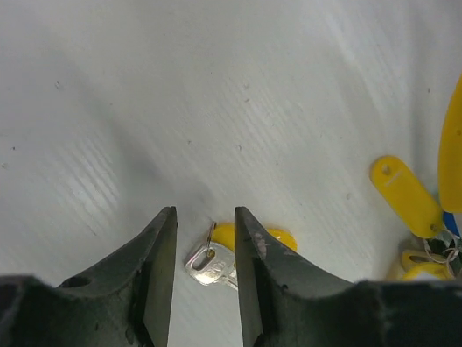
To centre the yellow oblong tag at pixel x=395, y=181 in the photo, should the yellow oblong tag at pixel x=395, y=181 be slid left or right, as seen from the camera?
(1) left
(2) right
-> 1
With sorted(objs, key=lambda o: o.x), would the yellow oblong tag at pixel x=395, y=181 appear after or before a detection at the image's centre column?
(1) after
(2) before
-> 1
